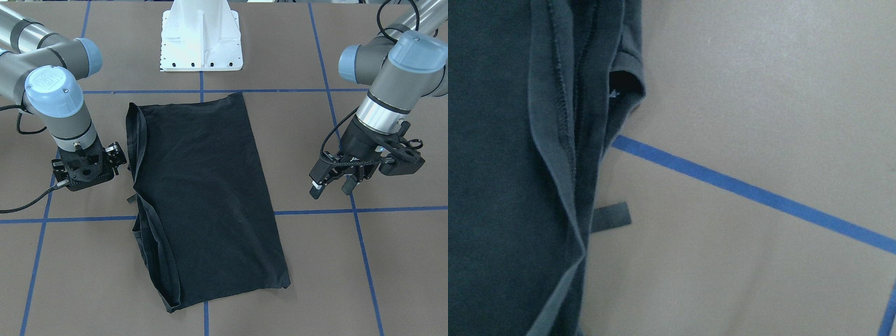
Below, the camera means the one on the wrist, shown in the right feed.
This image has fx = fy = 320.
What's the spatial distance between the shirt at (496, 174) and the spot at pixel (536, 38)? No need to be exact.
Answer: 4in
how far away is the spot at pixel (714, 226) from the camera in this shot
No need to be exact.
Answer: 9in
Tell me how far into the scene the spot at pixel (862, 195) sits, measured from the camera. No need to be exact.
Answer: 9in
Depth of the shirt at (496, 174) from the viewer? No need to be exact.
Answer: 8in
